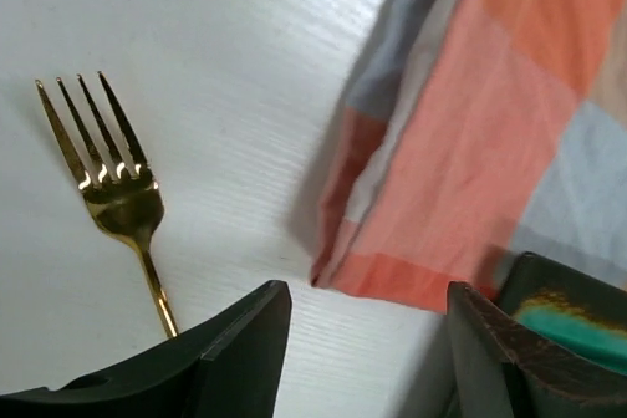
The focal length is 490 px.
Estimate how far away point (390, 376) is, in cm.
24.2
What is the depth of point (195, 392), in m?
0.078
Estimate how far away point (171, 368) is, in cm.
8.1
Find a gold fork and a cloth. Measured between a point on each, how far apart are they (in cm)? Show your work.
Gold fork: at (122, 198), depth ≈ 16.6 cm
Cloth: at (584, 118), depth ≈ 23.1 cm
Difference across the image ≈ 19.0 cm
Depth difference = 23.1 - 16.6 = 6.5 cm
Total distance = √(difference across the image² + depth difference²) = √(19.0² + 6.5²) = 20.1 cm
